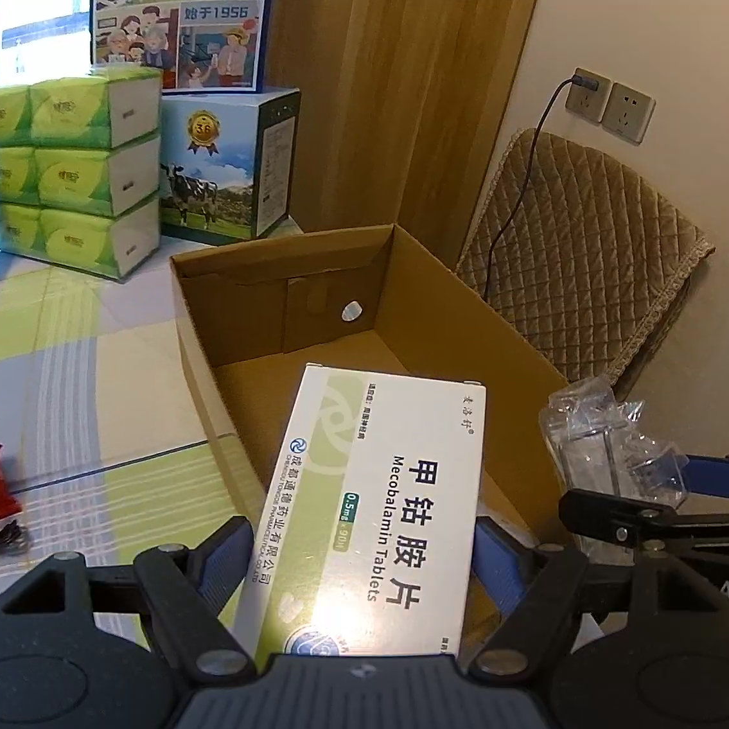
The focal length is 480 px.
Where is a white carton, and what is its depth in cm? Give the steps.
Location: (363, 537)
Endpoints: (262, 512), (472, 536)
Apparent size = sqrt((472 - 262)^2 + (536 - 512)^2) = 211 px
Real size ≈ 6.7 cm
Depth = focal length * real size / apparent size = 480 * 6.7 / 211 = 15.2 cm
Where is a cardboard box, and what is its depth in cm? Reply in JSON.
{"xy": [227, 149], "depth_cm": 48.7}
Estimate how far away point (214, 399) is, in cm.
27.1
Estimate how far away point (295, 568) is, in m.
0.139
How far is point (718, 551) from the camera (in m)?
0.107
